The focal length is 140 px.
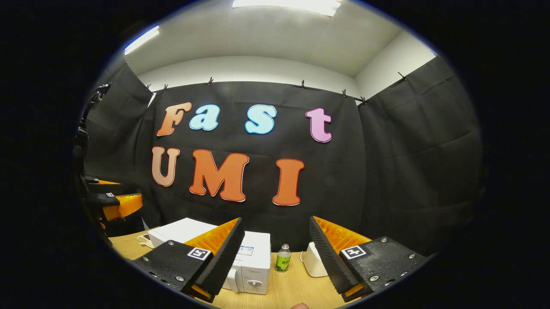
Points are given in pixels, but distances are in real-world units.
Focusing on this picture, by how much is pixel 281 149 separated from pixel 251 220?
48.0cm

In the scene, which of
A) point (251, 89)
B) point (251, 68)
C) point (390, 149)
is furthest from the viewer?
point (251, 68)

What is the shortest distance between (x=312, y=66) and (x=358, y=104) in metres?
1.030

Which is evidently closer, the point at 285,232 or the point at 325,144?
the point at 285,232

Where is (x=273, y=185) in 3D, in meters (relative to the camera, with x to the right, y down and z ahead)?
(-0.013, 0.169, 0.719)

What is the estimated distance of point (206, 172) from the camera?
27.75 inches

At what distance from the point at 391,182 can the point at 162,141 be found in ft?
4.701

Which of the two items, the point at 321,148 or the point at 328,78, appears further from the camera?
the point at 328,78

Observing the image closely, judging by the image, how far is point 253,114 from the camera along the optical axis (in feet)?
2.620

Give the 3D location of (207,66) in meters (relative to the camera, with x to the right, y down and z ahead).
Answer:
(-0.874, -1.325, 1.201)

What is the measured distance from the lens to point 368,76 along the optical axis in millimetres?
1177

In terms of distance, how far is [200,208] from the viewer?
2.176 ft

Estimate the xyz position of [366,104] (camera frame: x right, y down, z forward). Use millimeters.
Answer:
(737, -498, 854)

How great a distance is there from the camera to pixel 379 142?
71.6 cm

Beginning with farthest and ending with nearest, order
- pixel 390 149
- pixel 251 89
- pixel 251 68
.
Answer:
pixel 251 68, pixel 251 89, pixel 390 149

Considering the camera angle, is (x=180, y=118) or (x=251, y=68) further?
(x=251, y=68)

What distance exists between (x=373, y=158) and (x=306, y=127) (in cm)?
52.0

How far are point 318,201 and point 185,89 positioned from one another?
1.243m

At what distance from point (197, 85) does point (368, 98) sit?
1.334m

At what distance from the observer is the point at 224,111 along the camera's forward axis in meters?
0.787

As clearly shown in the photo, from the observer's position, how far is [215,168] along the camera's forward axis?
2.341 ft

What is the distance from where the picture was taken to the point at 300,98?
0.861 metres

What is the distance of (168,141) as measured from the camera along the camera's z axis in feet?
2.155
